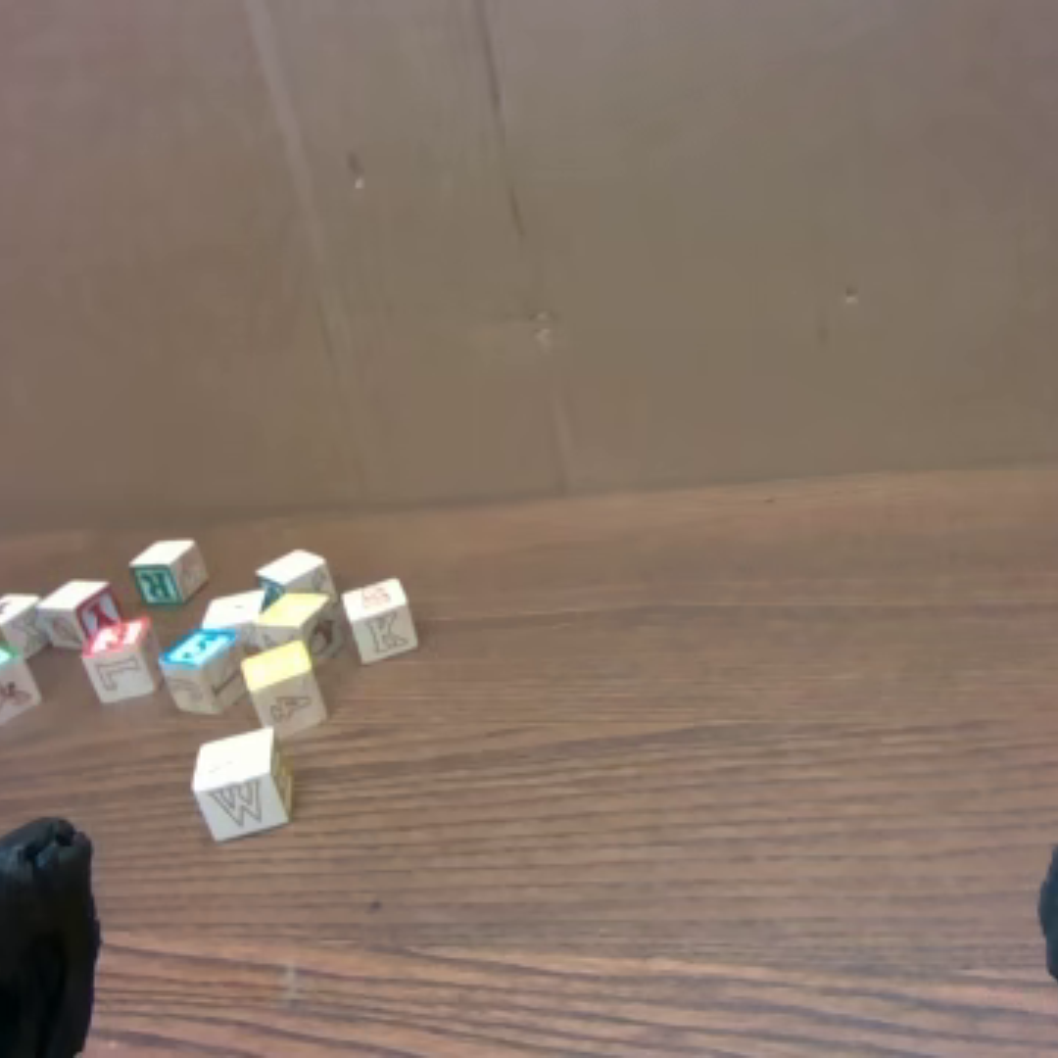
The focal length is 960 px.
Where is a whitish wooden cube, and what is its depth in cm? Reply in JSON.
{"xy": [242, 777], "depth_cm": 37.9}
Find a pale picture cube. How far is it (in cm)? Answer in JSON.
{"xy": [171, 568], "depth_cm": 58.6}
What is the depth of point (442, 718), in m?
0.445
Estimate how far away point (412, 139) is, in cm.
58.0
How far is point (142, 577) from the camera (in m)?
0.590
